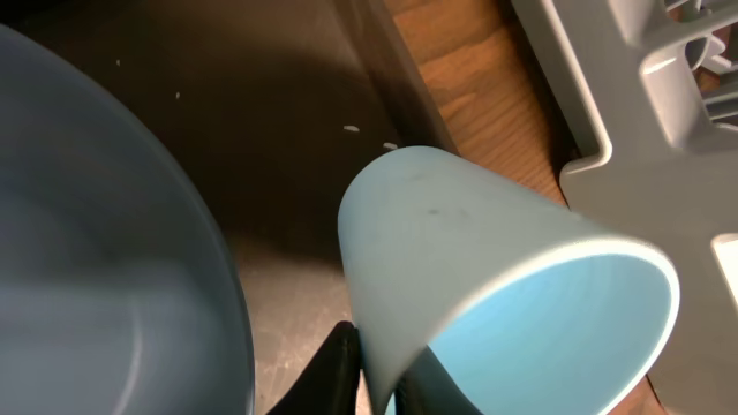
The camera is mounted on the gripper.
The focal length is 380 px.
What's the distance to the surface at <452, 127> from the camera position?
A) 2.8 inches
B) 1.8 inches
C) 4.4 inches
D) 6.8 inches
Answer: D
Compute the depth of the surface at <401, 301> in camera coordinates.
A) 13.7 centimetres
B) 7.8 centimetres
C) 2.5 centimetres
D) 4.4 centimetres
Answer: B
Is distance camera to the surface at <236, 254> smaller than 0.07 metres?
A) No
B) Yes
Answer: A
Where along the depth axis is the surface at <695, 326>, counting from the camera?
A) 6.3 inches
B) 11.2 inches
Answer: A
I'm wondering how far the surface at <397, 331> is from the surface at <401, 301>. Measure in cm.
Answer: 0.6 centimetres
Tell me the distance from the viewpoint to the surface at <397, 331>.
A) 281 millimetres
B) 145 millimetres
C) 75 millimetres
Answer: C
